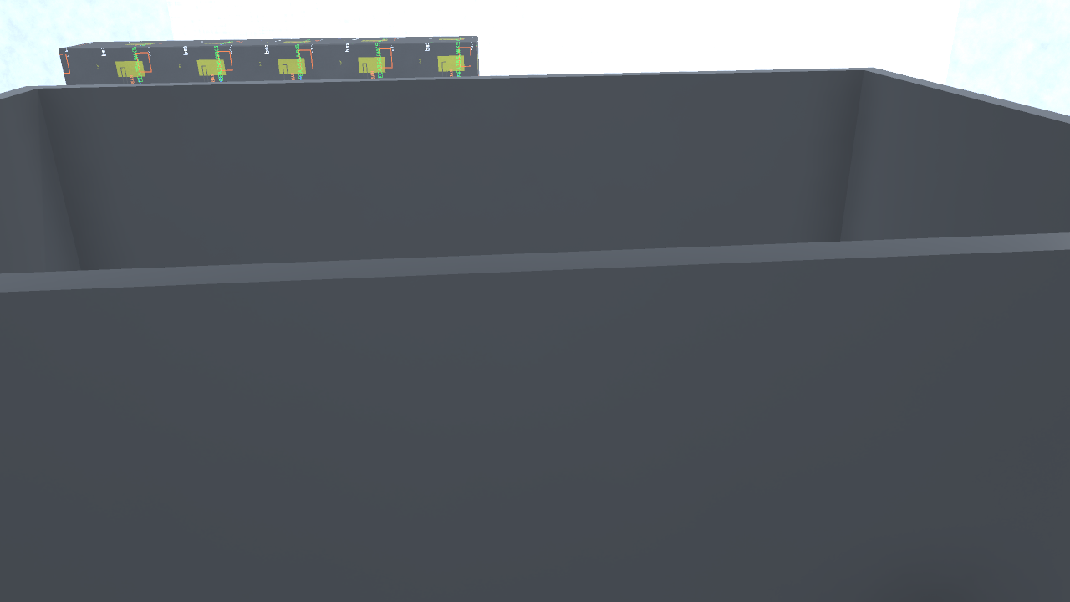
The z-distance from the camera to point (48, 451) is 217 mm.
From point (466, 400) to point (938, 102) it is 407 mm.
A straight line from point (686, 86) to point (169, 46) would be 381 mm long.
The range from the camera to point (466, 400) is 222 mm.
